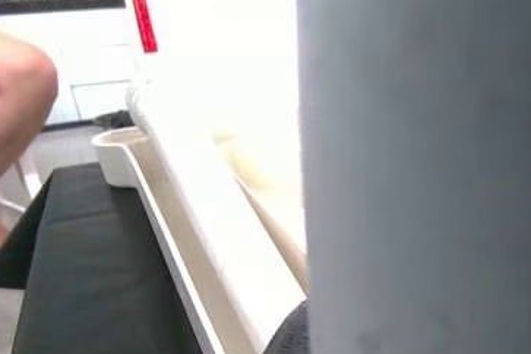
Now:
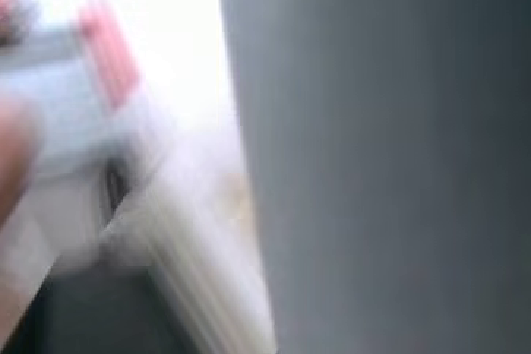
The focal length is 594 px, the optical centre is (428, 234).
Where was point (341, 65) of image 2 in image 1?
out of view
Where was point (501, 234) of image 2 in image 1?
out of view
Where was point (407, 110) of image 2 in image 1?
out of view
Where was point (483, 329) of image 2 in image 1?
out of view
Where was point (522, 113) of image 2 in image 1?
out of view
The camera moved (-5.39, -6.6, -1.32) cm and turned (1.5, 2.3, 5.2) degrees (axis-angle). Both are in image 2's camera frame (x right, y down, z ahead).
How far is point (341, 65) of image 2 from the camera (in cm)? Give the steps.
Same point in image 1: out of view, so can't triangulate
Depth by eye ≈ 4.7 cm
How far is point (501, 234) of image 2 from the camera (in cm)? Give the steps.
Same point in image 1: out of view, so can't triangulate
Depth by eye ≈ 4.7 cm
